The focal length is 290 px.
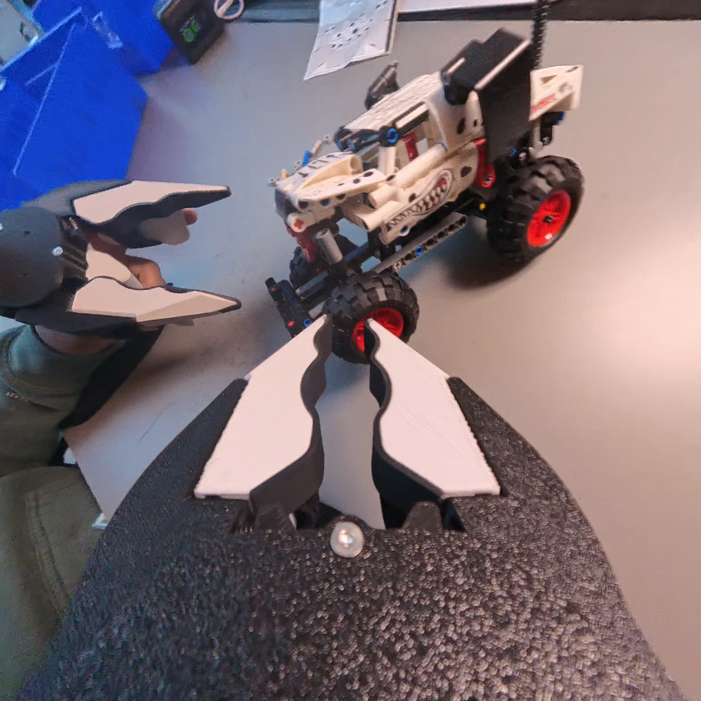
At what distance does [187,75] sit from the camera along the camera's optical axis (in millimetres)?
456

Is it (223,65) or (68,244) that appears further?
(223,65)

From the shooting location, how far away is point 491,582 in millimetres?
47

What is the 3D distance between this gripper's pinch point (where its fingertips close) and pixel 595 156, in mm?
215

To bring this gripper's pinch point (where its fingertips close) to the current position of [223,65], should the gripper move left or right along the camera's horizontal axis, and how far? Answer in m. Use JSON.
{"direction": "left", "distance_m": 0.183}

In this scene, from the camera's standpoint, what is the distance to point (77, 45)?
0.380 meters

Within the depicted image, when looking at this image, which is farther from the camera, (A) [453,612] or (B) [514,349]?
(B) [514,349]

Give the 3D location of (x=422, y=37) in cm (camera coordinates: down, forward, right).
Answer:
(-31.4, 29.5, 7.2)

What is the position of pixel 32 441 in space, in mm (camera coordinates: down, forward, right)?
(94, 303, -328)

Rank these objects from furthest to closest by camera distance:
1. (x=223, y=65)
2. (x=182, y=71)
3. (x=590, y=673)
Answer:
1. (x=182, y=71)
2. (x=223, y=65)
3. (x=590, y=673)

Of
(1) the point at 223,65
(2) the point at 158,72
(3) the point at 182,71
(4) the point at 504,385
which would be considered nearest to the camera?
(4) the point at 504,385

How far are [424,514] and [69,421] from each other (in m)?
0.421

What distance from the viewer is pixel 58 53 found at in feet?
1.434

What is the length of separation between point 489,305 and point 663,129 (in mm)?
158

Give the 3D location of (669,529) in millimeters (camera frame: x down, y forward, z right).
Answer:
(88, 145, 157)

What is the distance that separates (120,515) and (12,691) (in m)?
0.258

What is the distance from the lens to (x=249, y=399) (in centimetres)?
8.7

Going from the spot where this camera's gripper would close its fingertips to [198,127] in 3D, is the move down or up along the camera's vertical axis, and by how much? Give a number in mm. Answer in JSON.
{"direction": "up", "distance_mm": 293}

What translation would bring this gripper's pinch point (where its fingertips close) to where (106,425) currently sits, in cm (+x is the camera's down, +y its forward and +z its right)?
(9.4, 16.1, -26.1)

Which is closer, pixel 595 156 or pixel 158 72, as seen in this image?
pixel 595 156

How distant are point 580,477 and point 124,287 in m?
0.303

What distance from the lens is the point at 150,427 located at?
289 mm

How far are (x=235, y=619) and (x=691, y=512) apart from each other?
0.701 ft

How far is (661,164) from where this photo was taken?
0.188m

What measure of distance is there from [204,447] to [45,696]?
0.040 metres

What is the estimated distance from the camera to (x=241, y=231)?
319 millimetres

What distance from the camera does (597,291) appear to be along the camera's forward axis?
7.19 inches
